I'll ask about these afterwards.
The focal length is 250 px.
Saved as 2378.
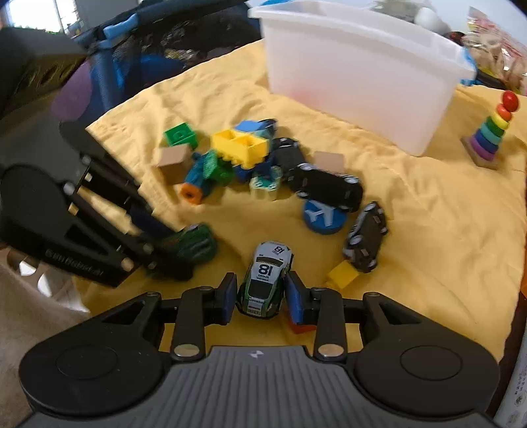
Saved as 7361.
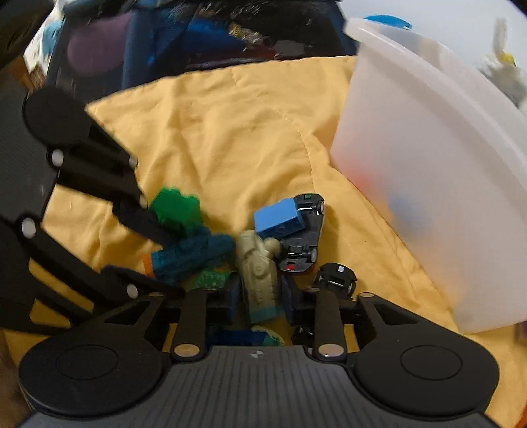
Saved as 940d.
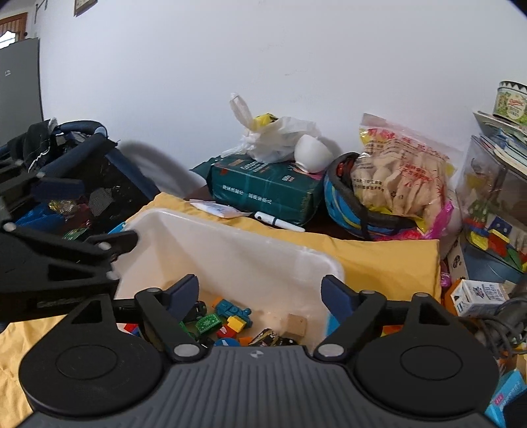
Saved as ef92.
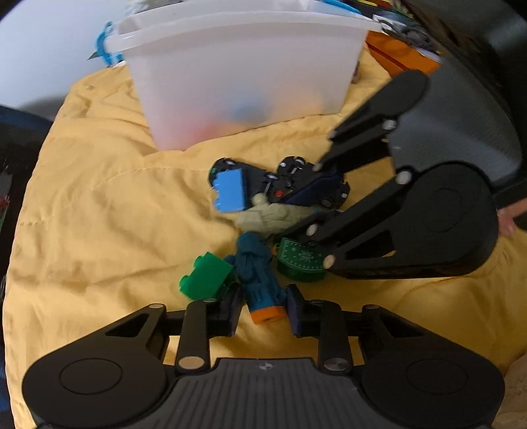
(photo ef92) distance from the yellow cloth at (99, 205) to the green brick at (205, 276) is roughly 134 mm
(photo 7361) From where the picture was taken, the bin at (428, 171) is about 132 mm away.
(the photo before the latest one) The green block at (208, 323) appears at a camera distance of 299 mm.
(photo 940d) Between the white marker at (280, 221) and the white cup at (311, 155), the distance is 163 mm.
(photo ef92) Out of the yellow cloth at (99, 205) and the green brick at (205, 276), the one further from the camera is the yellow cloth.
